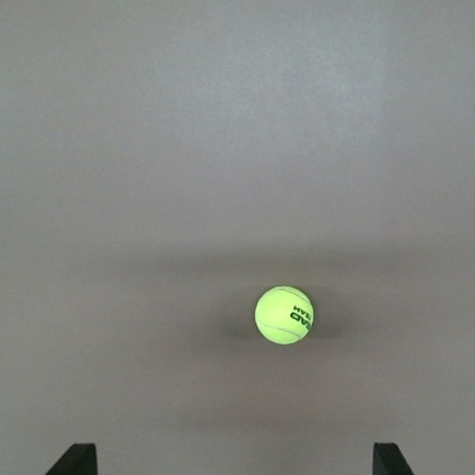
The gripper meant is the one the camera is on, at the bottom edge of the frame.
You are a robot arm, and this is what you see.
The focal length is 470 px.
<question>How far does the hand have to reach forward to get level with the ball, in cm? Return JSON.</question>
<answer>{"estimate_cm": 31.1}</answer>
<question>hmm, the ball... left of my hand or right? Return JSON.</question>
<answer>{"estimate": "right"}</answer>
